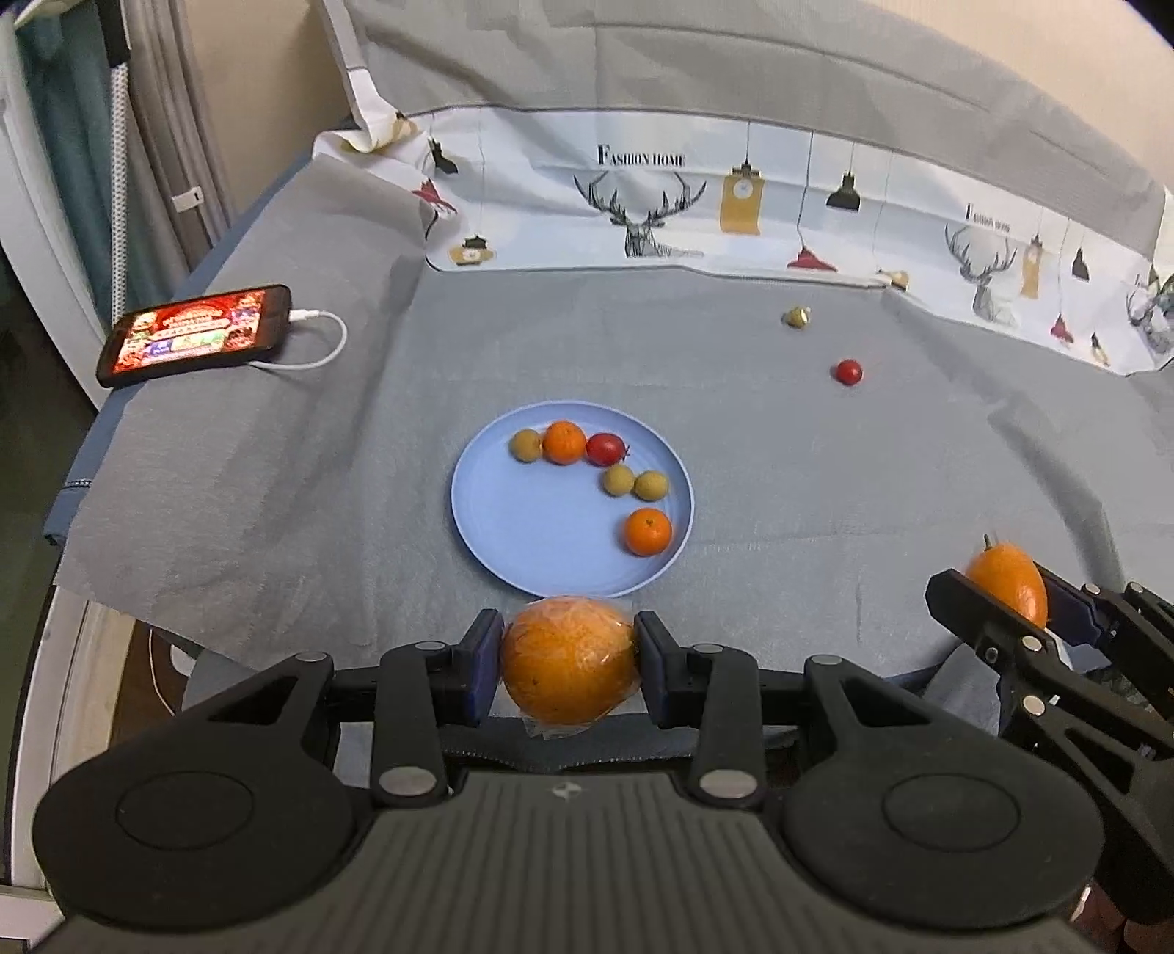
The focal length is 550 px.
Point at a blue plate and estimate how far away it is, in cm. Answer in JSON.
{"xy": [544, 528], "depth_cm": 44.0}
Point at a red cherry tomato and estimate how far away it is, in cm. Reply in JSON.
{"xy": [605, 448], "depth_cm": 46.8}
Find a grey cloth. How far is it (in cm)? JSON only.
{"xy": [858, 71], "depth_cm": 52.0}
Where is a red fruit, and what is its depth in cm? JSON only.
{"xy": [850, 372], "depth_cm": 56.0}
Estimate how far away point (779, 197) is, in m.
0.68
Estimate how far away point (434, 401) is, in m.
0.52
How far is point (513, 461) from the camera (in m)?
0.48
